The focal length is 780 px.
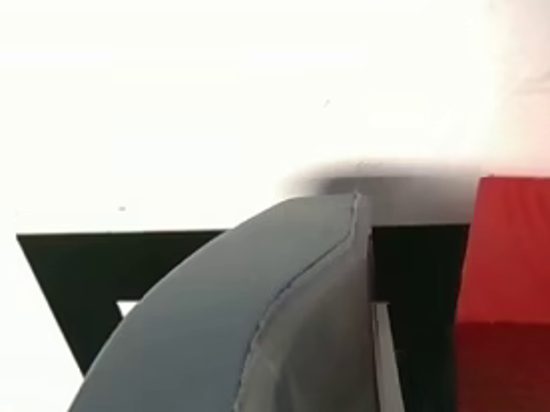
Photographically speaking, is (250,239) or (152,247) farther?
(152,247)

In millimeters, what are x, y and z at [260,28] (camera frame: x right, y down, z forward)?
(-2, -29, 133)

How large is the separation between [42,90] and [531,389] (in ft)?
0.339

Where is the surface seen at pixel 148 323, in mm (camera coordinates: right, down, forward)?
(-15, 14, 94)

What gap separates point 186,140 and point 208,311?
2.40 inches

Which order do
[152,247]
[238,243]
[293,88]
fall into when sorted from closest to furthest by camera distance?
[238,243] → [293,88] → [152,247]

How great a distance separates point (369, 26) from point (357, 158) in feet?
0.079

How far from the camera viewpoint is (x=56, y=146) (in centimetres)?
15.8

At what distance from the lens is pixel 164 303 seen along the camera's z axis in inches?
3.81

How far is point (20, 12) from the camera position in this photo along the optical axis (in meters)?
0.145

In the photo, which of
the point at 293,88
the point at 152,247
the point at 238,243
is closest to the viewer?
the point at 238,243

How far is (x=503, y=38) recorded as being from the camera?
4.77 inches

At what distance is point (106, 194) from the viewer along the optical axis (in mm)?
161

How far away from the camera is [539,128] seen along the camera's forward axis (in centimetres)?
12.7

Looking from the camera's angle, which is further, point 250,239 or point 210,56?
point 210,56

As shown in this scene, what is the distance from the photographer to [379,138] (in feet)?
0.448

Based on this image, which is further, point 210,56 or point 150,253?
point 150,253

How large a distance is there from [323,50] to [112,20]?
3.7 cm

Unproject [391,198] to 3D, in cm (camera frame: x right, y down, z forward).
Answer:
(2.2, -0.1, 14.2)

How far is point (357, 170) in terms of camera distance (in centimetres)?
14.1

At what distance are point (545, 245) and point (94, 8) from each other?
0.085 metres

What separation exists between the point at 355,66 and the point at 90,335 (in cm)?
9.5

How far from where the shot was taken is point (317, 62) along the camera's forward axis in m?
0.133
